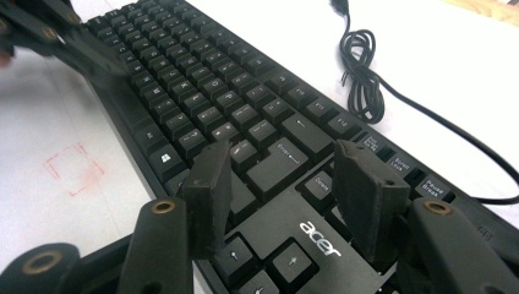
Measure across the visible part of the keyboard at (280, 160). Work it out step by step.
True size ~ 13.0 cm
Endpoints: (202, 275), (325, 96)
Size in the image = sqrt((325 - 202)**2 + (275 - 96)**2) = 217 px
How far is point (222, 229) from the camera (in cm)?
8.5
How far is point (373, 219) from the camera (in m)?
0.07
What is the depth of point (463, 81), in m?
0.22
